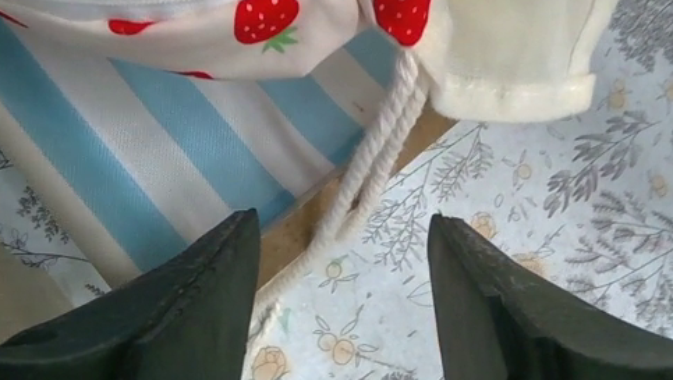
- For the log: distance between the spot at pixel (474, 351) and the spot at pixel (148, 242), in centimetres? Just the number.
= 13.9
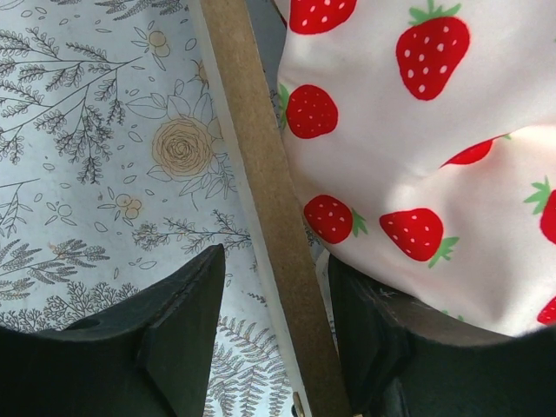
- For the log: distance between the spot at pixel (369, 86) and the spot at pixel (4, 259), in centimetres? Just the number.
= 24.6
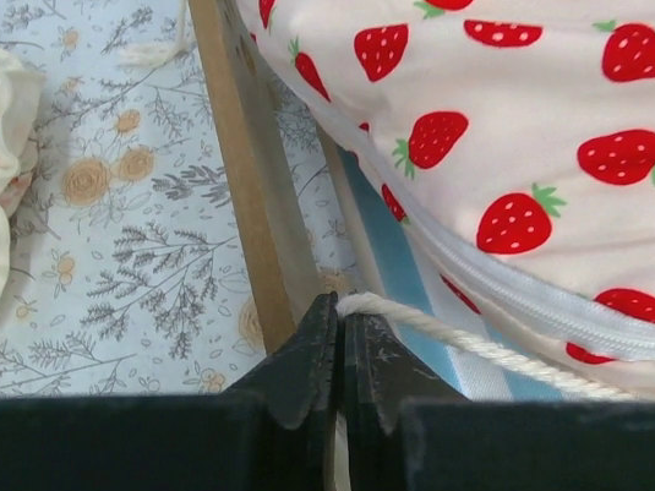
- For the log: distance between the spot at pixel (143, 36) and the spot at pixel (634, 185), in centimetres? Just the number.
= 42.3
